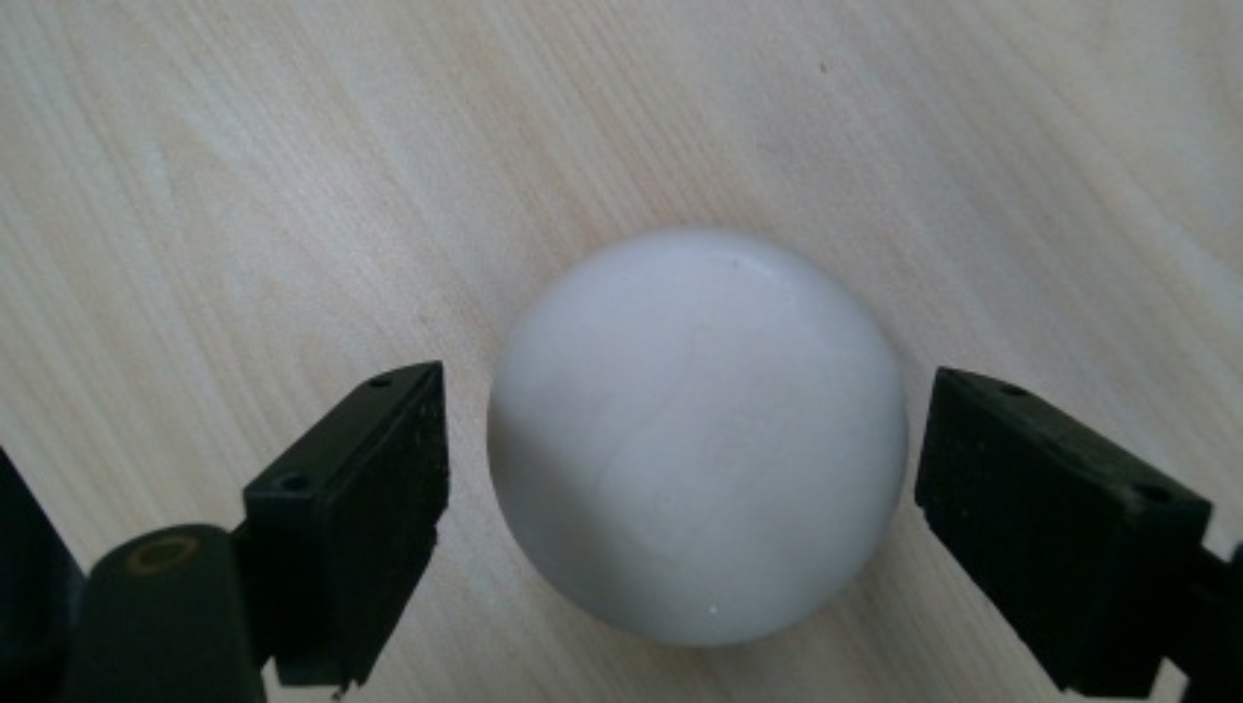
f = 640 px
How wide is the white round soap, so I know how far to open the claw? The white round soap: about 63 mm.
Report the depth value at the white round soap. Around 93 mm.
